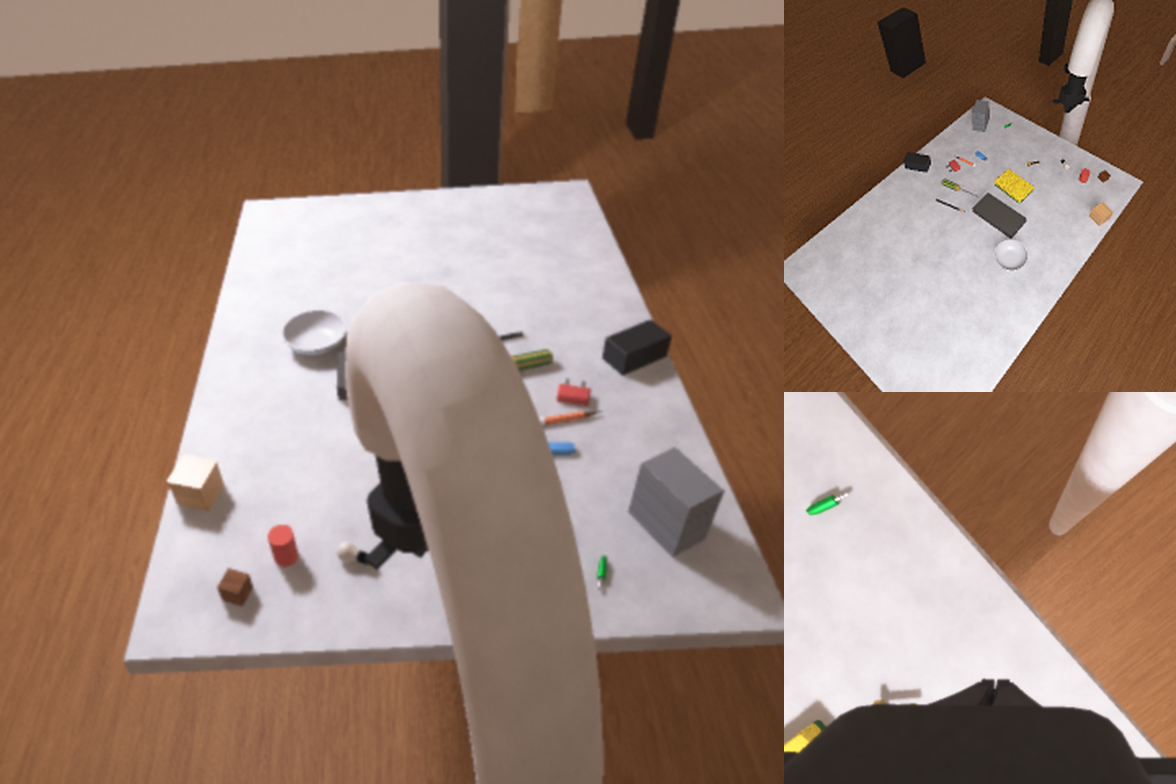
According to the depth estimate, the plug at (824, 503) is twenty-eight centimetres from the camera.
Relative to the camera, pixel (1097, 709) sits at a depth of twenty-five centimetres.
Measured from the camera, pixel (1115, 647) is one hundred thirteen centimetres away.
